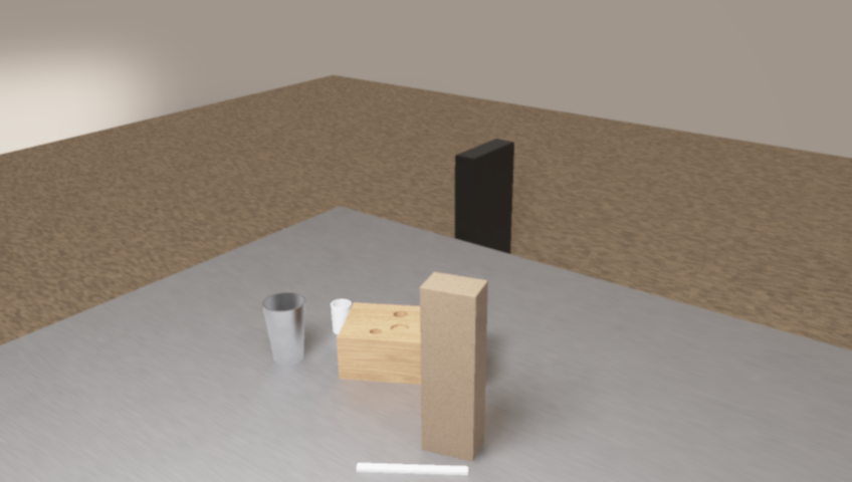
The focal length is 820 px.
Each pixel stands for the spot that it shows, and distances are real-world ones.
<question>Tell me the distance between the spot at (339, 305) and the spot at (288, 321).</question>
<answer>5.9 in</answer>
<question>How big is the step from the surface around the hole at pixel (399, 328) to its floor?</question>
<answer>0.2 in</answer>
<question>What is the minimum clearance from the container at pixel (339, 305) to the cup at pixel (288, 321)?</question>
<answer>2.8 in</answer>
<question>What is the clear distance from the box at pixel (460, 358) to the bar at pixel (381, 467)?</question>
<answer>0.6 in</answer>
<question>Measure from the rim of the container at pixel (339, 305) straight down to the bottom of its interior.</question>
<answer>1.7 in</answer>
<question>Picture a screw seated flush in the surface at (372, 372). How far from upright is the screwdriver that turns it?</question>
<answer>90°</answer>
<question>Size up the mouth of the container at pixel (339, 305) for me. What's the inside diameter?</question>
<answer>1.2 in</answer>
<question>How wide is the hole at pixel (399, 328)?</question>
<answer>1.1 in</answer>
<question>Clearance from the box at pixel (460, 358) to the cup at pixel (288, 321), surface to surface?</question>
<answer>10.6 in</answer>
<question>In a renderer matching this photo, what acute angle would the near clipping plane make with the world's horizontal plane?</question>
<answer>67°</answer>
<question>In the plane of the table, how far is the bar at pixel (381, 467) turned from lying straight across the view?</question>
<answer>3°</answer>
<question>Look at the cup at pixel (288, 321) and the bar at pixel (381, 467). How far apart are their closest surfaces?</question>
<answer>10.9 in</answer>
